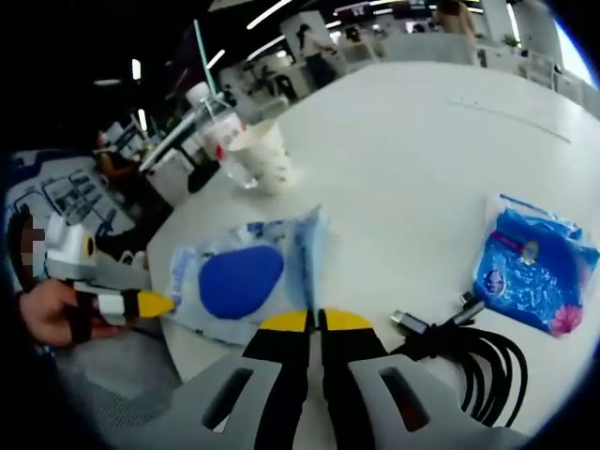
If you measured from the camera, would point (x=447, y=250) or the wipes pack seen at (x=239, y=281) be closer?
point (x=447, y=250)
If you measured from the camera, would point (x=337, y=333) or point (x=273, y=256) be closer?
point (x=337, y=333)
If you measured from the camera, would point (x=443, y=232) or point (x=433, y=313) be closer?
point (x=433, y=313)
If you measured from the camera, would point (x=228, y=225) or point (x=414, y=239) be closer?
point (x=414, y=239)
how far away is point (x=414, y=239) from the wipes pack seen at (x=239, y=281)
6.2 inches
